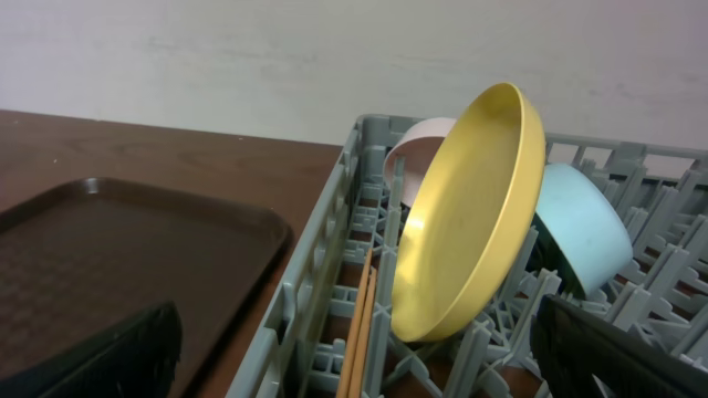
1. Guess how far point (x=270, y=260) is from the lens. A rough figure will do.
14 in
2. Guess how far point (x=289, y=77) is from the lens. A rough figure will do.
23 in
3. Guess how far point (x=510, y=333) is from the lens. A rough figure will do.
11 in
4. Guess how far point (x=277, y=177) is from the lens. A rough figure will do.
20 in
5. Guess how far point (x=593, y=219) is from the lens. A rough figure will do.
10 in
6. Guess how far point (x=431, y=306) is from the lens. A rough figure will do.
10 in
